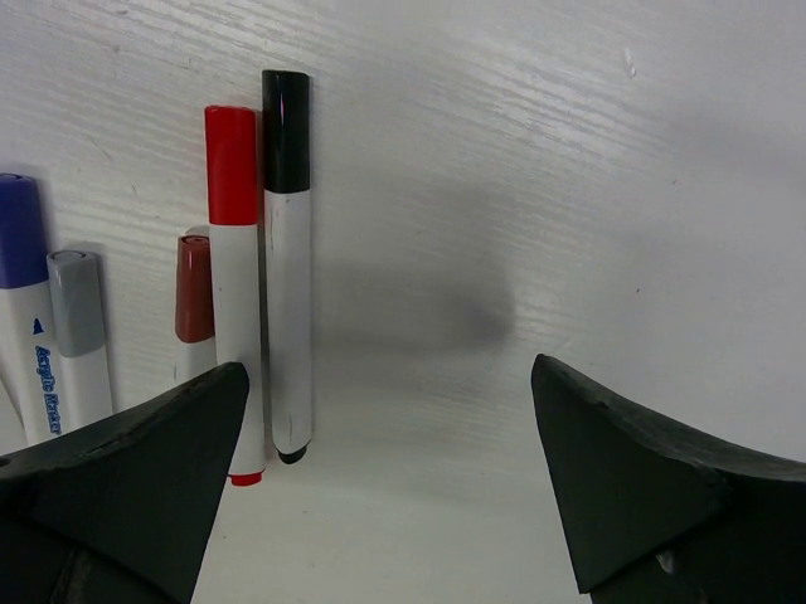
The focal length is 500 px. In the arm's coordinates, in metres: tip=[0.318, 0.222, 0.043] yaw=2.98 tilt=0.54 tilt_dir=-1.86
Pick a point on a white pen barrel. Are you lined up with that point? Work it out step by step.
White pen barrel: at (286, 208)
Going straight down, the gripper lands at: (385, 344)
Gap right in the image ≈ -0.027 m
Gap up in the image ≈ 0.047 m
Image right, in the arm's axes = (cos(yaw), sin(yaw)) = (cos(2.98), sin(2.98)) = (-0.987, 0.161)
Image up, in the arm's axes = (-sin(yaw), cos(yaw)) = (-0.161, -0.987)
Move = gap right × image right + gap up × image up = -0.027 × (-0.987, 0.161) + 0.047 × (-0.161, -0.987) = (0.019, -0.051) m
Target = tip + move = (0.318, 0.222) + (0.019, -0.051) = (0.337, 0.171) m
Length of the move = √(0.019² + (-0.051)²) = 0.054 m
Lined up (within 0.02 m)? 0.054 ≥ 0.02, so no
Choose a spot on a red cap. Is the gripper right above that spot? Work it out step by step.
Red cap: at (231, 126)
Going straight down, the gripper lands at: (385, 344)
Gap right in the image ≈ -0.039 m
Gap up in the image ≈ 0.069 m
Image right, in the arm's axes = (cos(yaw), sin(yaw)) = (cos(2.98), sin(2.98)) = (-0.987, 0.161)
Image up, in the arm's axes = (-sin(yaw), cos(yaw)) = (-0.161, -0.987)
Move = gap right × image right + gap up × image up = -0.039 × (-0.987, 0.161) + 0.069 × (-0.161, -0.987) = (0.027, -0.074) m
Target = tip + move = (0.318, 0.222) + (0.027, -0.074) = (0.345, 0.148) m
Length of the move = √(0.027² + (-0.074)²) = 0.079 m
Lined up (within 0.02 m)? 0.079 ≥ 0.02, so no
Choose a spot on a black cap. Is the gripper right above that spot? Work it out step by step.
Black cap: at (286, 88)
Going straight down, the gripper lands at: (385, 344)
Gap right in the image ≈ -0.024 m
Gap up in the image ≈ 0.078 m
Image right, in the arm's axes = (cos(yaw), sin(yaw)) = (cos(2.98), sin(2.98)) = (-0.987, 0.161)
Image up, in the arm's axes = (-sin(yaw), cos(yaw)) = (-0.161, -0.987)
Move = gap right × image right + gap up × image up = -0.024 × (-0.987, 0.161) + 0.078 × (-0.161, -0.987) = (0.011, -0.081) m
Target = tip + move = (0.318, 0.222) + (0.011, -0.081) = (0.329, 0.141) m
Length of the move = √(0.011² + (-0.081)²) = 0.082 m
Lined up (within 0.02 m)? 0.082 ≥ 0.02, so no
